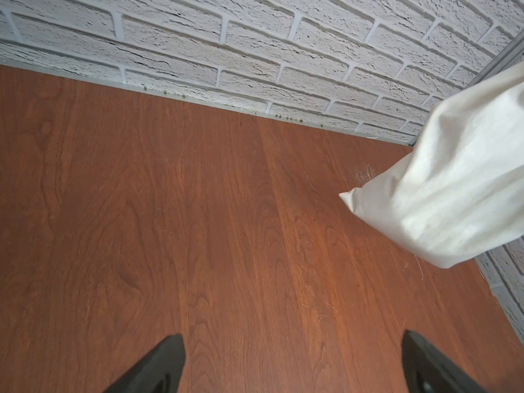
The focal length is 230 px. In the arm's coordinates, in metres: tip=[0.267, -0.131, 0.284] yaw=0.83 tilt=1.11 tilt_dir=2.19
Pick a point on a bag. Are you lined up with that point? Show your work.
Bag: at (491, 171)
Spot straight below the gripper: (214, 366)
Offset right in the image ≈ 0.192 m
Offset up in the image ≈ 0.137 m
Image right, in the arm's axes = (cos(yaw), sin(yaw)) = (cos(0.83), sin(0.83)) = (0.675, 0.738)
Image up, in the arm's axes = (-sin(yaw), cos(yaw)) = (-0.738, 0.675)
Move = offset right × image right + offset up × image up = 0.192 × (0.675, 0.738) + 0.137 × (-0.738, 0.675) = (0.028, 0.234) m
Target = tip + move = (0.267, -0.131) + (0.028, 0.234) = (0.295, 0.103) m
Distance to move = √(0.028² + 0.234²) = 0.236 m
Lined up (within 0.02 m)? 0.236 ≥ 0.02, so no
